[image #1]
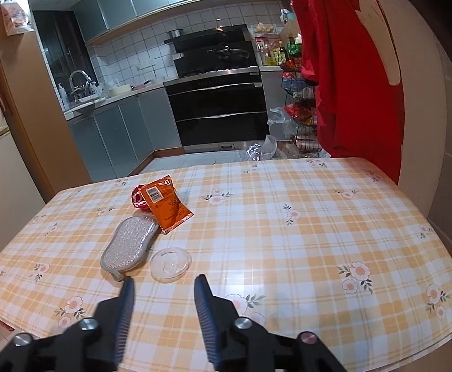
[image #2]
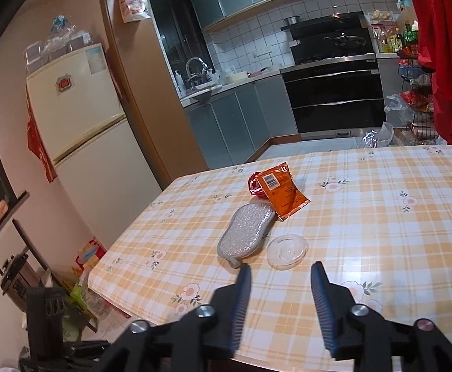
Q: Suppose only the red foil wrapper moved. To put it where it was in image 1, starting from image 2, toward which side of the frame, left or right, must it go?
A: left
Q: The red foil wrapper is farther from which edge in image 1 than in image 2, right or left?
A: right
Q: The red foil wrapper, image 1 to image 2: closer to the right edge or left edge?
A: right edge
